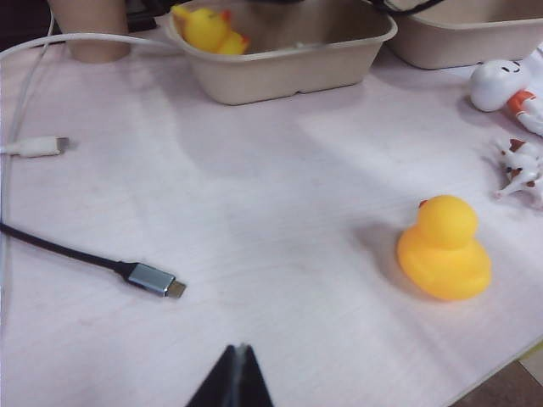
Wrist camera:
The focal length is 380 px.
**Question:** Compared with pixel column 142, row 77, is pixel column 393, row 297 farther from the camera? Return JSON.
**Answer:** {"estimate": false}

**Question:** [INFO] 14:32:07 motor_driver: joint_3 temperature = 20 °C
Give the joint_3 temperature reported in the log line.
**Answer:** 20 °C

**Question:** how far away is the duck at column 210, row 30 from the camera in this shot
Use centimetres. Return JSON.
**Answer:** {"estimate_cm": 30.9}

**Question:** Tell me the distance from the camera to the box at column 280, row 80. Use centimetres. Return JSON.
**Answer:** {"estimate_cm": 30.5}

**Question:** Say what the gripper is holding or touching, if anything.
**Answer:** Nothing

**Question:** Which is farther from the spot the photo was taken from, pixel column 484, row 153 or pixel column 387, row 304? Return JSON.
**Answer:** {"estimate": "pixel column 484, row 153"}

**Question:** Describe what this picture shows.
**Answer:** A pale tabletop holds a yellow rubber duck, some small toy figures, cables and beige trays, one of them with yellow toys inside.

